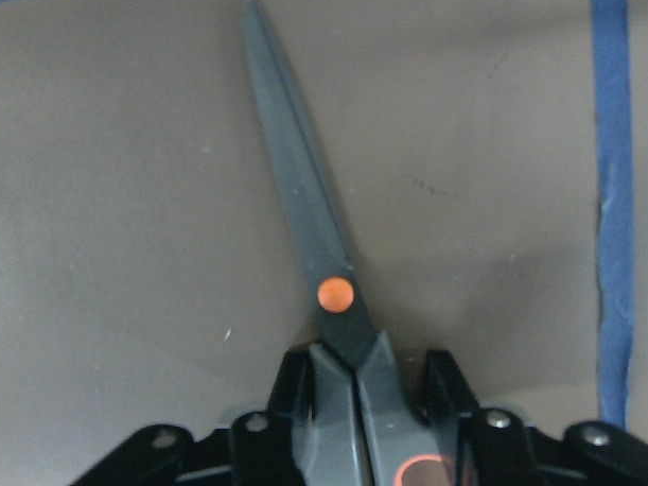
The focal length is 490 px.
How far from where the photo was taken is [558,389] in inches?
5.92

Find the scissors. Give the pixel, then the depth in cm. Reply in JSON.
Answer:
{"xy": [302, 218], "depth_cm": 13.7}

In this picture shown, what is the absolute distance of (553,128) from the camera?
13.5 centimetres

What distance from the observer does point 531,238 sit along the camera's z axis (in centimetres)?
14.1

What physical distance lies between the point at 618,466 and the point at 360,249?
78 millimetres

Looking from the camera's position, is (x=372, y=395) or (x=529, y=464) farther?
(x=372, y=395)

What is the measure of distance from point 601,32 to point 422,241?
7.3 centimetres

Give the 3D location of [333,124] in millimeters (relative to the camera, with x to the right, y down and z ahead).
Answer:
(3, -33, 134)

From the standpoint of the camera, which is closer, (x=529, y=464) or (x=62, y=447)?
(x=529, y=464)

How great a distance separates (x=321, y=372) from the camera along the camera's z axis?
0.473ft

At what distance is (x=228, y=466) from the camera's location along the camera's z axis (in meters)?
0.105

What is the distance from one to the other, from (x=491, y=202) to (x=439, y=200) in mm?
15

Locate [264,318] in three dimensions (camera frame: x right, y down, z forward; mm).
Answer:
(-18, 22, 146)

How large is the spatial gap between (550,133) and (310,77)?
6.8 centimetres

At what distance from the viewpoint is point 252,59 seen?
0.423ft

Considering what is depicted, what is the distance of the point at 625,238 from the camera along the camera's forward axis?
141 millimetres

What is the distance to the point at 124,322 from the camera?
14.6cm
